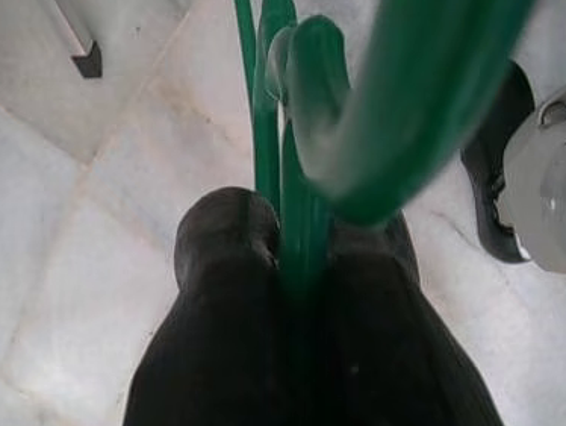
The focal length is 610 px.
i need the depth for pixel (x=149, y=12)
~583mm
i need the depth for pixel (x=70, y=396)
~698mm
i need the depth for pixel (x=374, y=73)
~83mm
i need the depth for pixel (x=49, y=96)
~613mm
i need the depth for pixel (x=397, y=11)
~80mm
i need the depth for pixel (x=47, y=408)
~707mm
